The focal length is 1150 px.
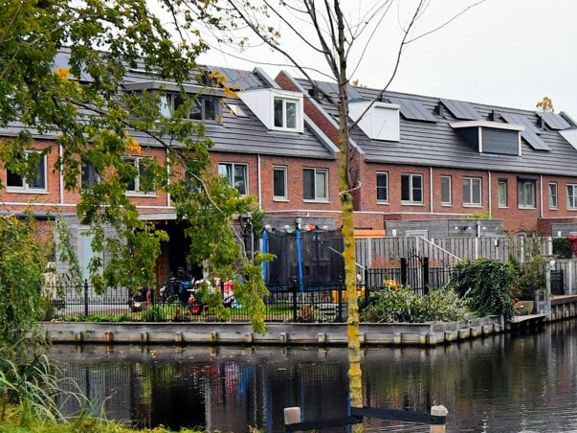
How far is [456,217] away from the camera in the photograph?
49.2 m

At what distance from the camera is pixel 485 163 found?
5157 cm

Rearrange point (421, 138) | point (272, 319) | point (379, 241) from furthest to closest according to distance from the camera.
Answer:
point (421, 138)
point (379, 241)
point (272, 319)

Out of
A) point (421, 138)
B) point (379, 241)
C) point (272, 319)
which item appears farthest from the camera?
point (421, 138)

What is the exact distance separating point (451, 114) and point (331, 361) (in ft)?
94.2

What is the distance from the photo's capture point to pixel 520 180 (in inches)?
2100

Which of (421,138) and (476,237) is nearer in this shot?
(476,237)

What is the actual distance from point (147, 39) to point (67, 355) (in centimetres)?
1869

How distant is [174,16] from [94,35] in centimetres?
75

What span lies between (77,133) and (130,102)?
0.63 m

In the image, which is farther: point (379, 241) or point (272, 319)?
point (379, 241)

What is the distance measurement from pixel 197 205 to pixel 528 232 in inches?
1069

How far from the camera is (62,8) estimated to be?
11473 millimetres

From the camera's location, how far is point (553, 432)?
15.7 metres

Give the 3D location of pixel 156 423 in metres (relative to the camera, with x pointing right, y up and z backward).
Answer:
(-1.93, -3.11, -17.67)

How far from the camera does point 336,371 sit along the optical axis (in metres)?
24.6

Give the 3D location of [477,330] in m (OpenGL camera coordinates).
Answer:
(4.96, -2.96, -30.01)

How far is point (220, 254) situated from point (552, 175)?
45296mm

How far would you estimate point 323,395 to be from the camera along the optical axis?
2075cm

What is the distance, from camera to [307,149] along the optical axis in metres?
44.6

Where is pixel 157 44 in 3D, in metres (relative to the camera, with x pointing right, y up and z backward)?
(-1.18, 1.60, -11.57)

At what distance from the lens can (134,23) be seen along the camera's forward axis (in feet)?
37.3
